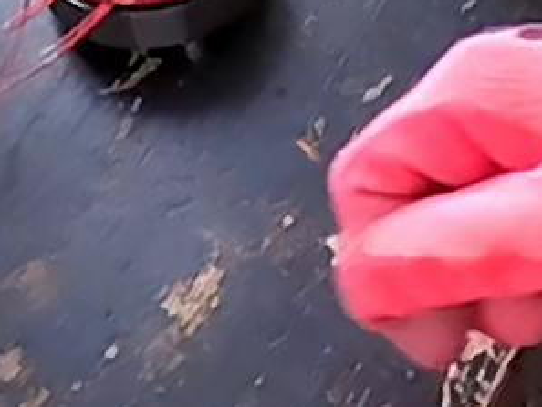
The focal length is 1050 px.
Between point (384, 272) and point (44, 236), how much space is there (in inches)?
6.13

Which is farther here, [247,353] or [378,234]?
[247,353]

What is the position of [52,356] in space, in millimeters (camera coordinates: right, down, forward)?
(-68, 48, 328)

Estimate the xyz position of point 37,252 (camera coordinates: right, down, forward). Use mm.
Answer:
(-77, 16, 347)

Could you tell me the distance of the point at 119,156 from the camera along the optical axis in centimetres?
36.4

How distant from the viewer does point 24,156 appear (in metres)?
0.367

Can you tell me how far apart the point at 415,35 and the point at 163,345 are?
0.147 m

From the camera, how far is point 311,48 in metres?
0.382

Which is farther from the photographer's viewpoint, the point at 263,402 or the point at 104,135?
the point at 104,135

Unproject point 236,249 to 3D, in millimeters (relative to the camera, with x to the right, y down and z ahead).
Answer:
(-11, 15, 342)

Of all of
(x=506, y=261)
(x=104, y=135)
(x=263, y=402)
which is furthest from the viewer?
(x=104, y=135)

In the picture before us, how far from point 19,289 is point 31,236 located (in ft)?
0.065

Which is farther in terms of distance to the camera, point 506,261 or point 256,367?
point 256,367

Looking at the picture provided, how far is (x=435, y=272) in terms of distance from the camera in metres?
0.228

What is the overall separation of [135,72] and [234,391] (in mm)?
126

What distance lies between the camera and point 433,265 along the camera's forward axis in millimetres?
227

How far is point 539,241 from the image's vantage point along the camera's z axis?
21.8 cm

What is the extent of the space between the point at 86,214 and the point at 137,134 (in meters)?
0.035

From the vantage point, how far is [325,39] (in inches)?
15.09

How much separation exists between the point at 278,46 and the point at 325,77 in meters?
0.022

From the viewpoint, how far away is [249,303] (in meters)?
0.333

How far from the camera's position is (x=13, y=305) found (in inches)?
13.31

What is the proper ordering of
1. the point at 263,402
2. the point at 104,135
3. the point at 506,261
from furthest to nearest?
the point at 104,135, the point at 263,402, the point at 506,261
